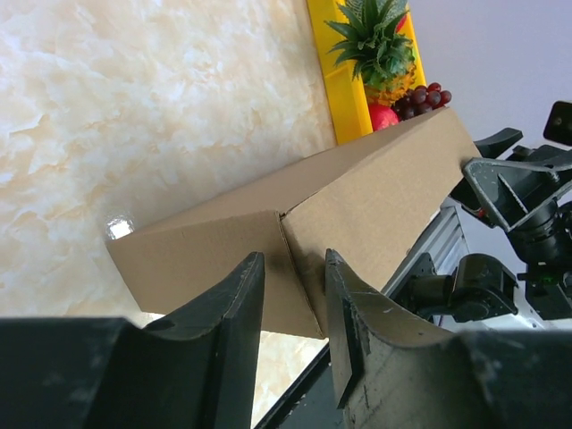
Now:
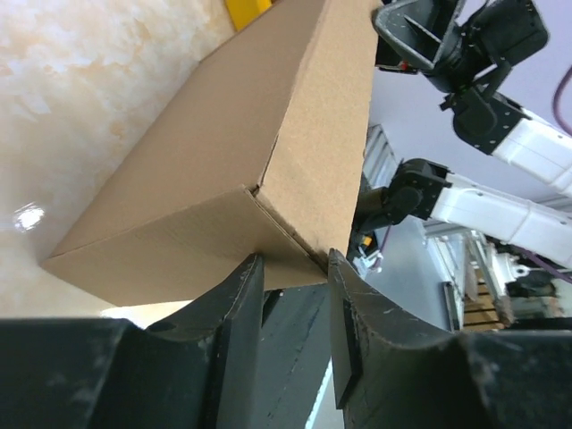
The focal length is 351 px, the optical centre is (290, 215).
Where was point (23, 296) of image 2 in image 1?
hidden
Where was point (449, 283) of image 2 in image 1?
hidden
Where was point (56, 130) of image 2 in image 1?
[179, 197]
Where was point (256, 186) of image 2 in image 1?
moved
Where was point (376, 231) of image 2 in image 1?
[434, 316]
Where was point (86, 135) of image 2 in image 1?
[198, 202]
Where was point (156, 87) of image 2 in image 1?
[258, 164]
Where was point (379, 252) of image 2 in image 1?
hidden
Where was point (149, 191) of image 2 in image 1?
hidden
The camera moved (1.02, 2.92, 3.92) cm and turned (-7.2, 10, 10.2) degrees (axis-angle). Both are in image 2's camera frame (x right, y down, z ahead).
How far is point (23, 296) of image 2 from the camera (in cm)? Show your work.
In image 1: hidden, so can't triangulate
Depth by eye ≈ 20.7 cm
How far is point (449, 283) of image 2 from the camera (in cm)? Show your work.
In image 1: hidden, so can't triangulate
Depth by eye ≈ 89.6 cm
